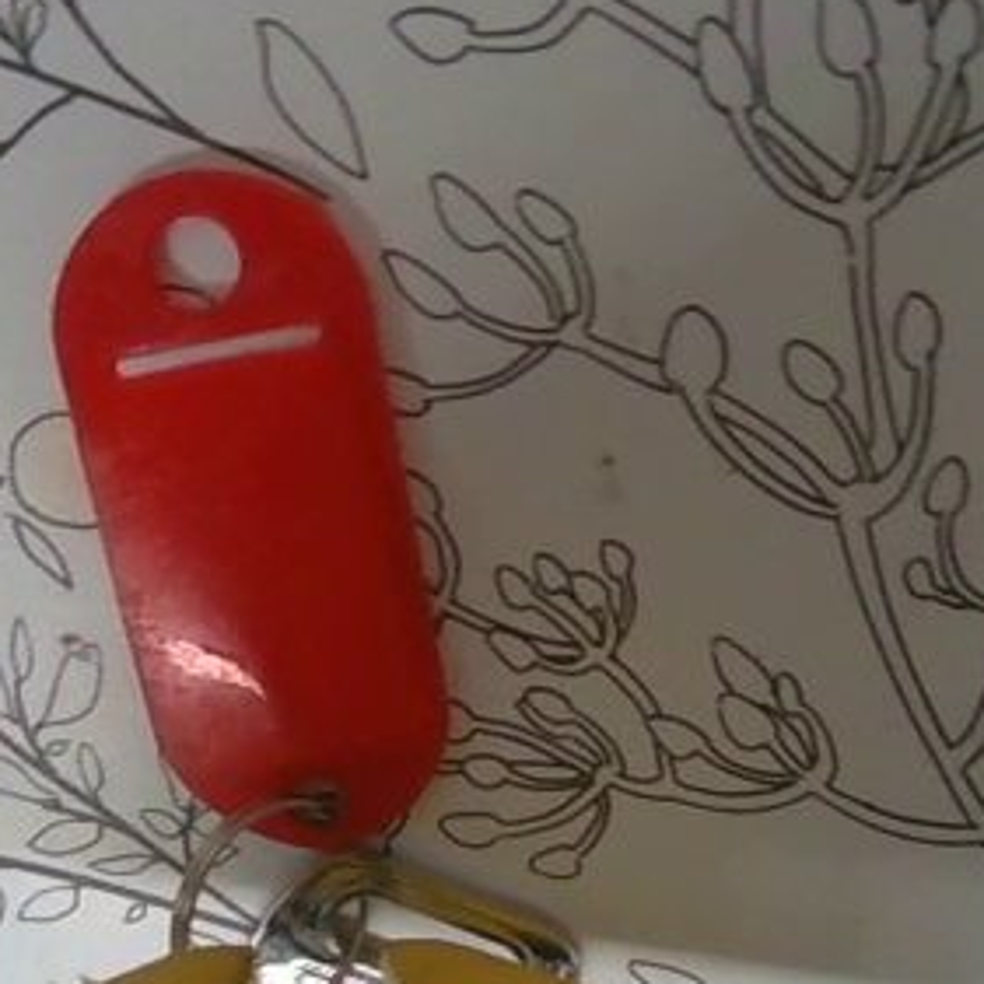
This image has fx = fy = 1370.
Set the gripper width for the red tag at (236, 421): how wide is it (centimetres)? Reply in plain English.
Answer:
The red tag at (236, 421) has a width of 2.2 cm.
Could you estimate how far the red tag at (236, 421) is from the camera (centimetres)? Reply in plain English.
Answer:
From the viewpoint of this photo, the red tag at (236, 421) is 9.3 cm away.
